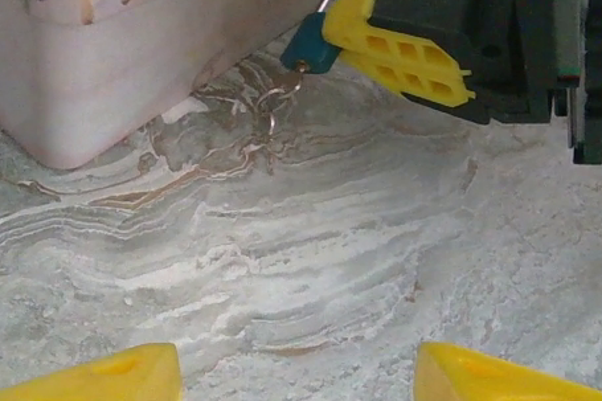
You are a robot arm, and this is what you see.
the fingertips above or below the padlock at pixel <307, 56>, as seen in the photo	Below
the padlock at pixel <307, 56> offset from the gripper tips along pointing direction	13 cm
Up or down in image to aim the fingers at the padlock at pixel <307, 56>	Up
